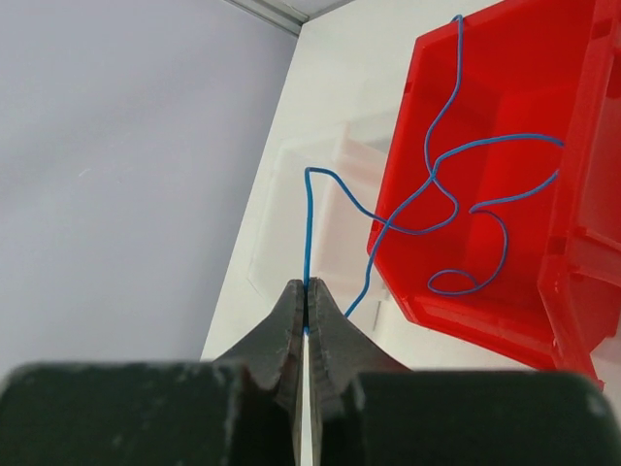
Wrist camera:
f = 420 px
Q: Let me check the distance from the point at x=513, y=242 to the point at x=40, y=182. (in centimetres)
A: 61.6 cm or so.
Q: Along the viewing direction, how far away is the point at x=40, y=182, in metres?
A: Roughly 0.591 m.
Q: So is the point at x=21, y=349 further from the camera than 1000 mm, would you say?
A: nope
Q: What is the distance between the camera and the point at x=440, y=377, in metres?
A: The depth is 0.032 m.
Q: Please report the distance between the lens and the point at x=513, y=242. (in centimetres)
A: I'd estimate 25.9 cm.
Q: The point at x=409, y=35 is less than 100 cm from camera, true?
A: yep
